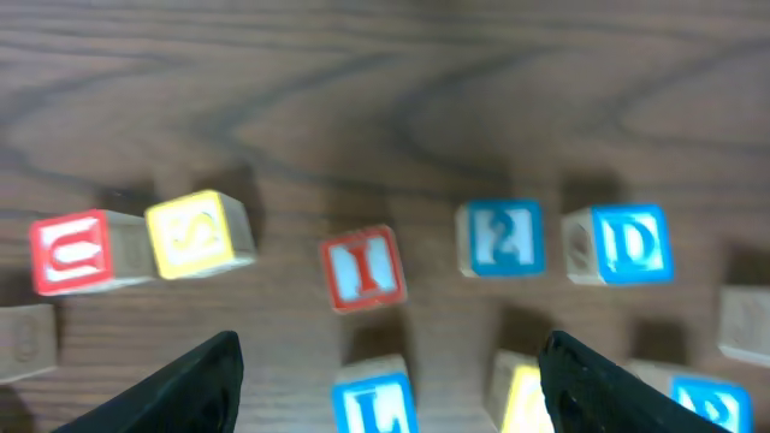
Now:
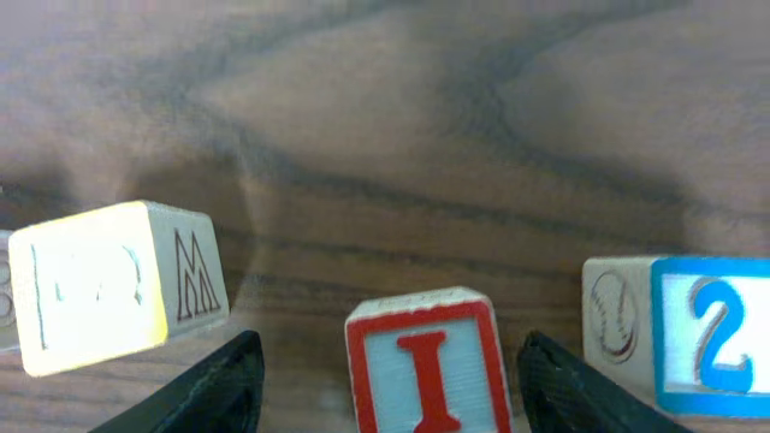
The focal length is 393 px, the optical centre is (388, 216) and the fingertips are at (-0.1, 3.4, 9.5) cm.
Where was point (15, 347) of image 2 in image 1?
[143, 278]
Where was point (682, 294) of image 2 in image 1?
[485, 220]
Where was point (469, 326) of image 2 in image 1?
[381, 239]
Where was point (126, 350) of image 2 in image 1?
[212, 264]
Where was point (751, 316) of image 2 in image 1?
[517, 229]
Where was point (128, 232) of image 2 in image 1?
[207, 205]
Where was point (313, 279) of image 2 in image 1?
[302, 234]
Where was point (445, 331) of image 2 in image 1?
[369, 242]
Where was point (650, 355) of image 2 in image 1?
[471, 249]
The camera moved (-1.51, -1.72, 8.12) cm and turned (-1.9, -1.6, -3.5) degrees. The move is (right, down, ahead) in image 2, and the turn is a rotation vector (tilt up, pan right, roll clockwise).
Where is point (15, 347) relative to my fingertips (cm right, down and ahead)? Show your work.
Match in image 1: (143, 278)
Lens distortion: small
With the camera's turn undone = (143, 278) rotated by (1.9, 1.6, 3.5) degrees = (156, 249)
Parallax in x = 156 - 15 = 141 px
Pixels from centre = 156 - 388 = -232 px
Depth = (focal length * move right - pixels from centre * move ahead) / parallax = (393 * (-1.51) - (-232) * 8.12) / 141 = (-593.43 - (-1883.84)) / 141 = 1290.41 / 141 = 9.2 cm
Right of the camera = (x - centre x) * depth / focal length = (15 - 388) * 9.2 / 393 = -8.7 cm
Down from the camera = (y - centre y) * depth / focal length = (347 - 216) * 9.2 / 393 = 3.1 cm
From the fingertips = (right, down, depth) - fingertips = (-8.7, 3.1, 9.2) - (-0.1, 3.4, 9.5) = (-8.6, -0.3, -0.3) cm
Is that point where the fingertips would close? no
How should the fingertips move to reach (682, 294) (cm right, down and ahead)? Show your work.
Match in image 1: (485, 220)
Lens distortion: small
With the camera's turn undone = (485, 220) rotated by (1.9, 1.6, 3.5) degrees = (497, 213)
Parallax in x = 497 - 682 = -185 px
Pixels from centre = 497 - 388 = 109 px
Depth = (focal length * move right - pixels from centre * move ahead) / parallax = (393 * (-1.51) - 109 * 8.12) / (-185) = (-593.43 - 885.08) / (-185) = -1478.51 / (-185) = 8.0 cm
Right of the camera = (x - centre x) * depth / focal length = (682 - 388) * 8.0 / 393 = 6.0 cm
Down from the camera = (y - centre y) * depth / focal length = (294 - 216) * 8.0 / 393 = 1.6 cm
From the fingertips = (right, down, depth) - fingertips = (6.0, 1.6, 8.0) - (-0.1, 3.4, 9.5) = (6.1, -1.8, -1.5) cm
Is that point where the fingertips would close? no
